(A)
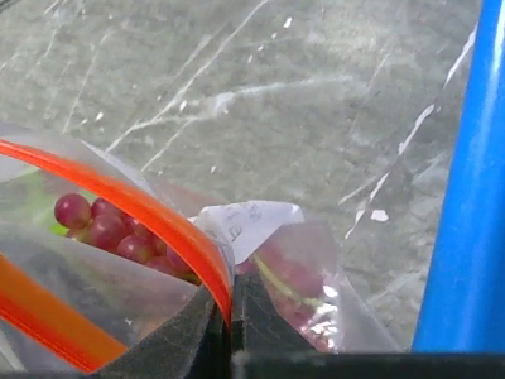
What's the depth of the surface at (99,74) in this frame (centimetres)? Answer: 38.8 cm
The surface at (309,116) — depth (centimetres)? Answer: 31.6 cm
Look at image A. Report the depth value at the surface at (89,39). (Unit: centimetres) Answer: 39.8 cm
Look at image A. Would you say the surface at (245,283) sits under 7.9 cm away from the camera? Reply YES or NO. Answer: NO
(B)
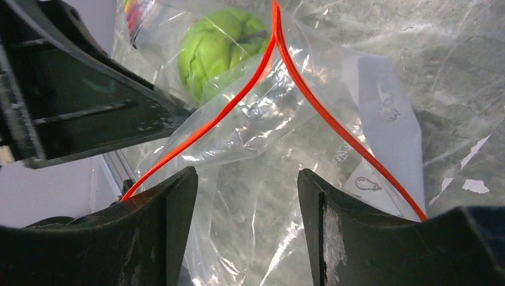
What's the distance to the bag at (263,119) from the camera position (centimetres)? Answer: 18.9 cm
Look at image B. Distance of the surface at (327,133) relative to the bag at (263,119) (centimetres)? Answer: 4.8 cm
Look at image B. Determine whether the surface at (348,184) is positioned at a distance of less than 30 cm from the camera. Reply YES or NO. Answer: YES
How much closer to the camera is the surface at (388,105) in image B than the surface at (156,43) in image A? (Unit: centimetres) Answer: 23.3 cm
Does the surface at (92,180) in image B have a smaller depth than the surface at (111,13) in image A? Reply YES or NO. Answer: NO
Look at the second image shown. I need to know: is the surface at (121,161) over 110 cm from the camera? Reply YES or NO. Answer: NO
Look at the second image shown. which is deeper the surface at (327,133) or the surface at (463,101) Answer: the surface at (327,133)
